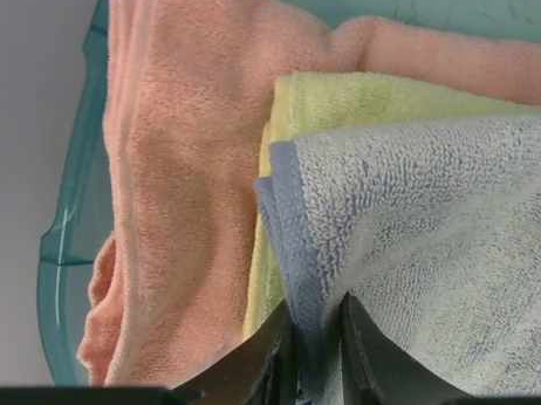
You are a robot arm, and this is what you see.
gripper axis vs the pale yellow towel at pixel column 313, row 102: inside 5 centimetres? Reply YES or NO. YES
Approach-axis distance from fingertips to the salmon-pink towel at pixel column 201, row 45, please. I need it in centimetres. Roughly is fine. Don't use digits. eight centimetres
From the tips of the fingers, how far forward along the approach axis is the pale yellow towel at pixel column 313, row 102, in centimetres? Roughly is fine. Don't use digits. seven centimetres
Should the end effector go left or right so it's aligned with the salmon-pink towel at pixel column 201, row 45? left
